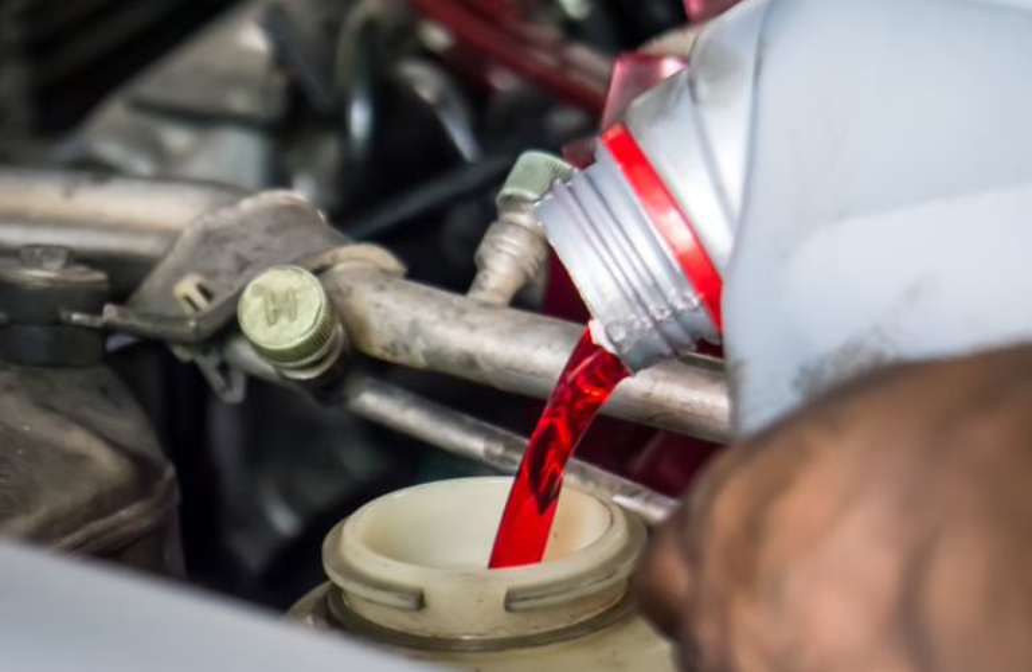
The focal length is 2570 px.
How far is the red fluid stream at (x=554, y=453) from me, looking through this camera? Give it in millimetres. It's roughly 496mm from the lens.
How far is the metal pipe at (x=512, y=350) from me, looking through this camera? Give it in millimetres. It's roughly 537mm from the lens.
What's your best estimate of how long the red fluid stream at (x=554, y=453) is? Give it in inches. I'd say 1.8in.
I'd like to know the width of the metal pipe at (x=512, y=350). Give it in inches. Close to 0.6in.
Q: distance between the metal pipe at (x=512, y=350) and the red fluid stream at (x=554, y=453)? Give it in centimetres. approx 4.6cm
